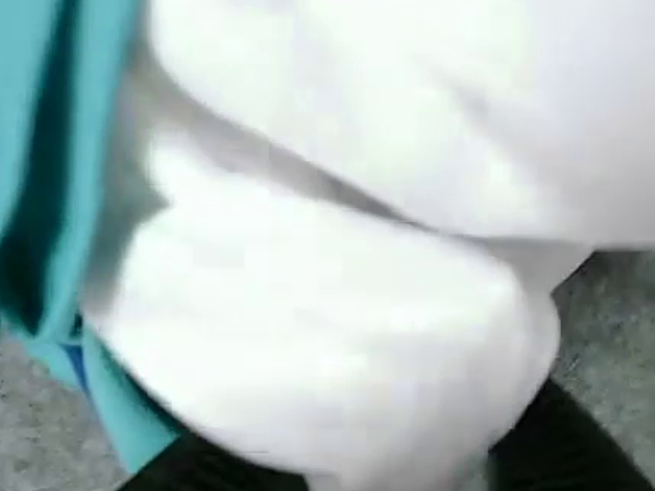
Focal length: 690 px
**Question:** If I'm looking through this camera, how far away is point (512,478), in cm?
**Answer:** 9.3cm.

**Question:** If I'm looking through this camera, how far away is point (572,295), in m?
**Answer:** 0.187m.

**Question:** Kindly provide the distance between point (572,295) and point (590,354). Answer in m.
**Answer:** 0.019m.

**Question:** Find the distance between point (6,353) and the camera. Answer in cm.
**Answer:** 20.0cm.

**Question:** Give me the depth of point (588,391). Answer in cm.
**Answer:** 19.5cm.

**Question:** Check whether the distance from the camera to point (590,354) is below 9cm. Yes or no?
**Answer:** No.

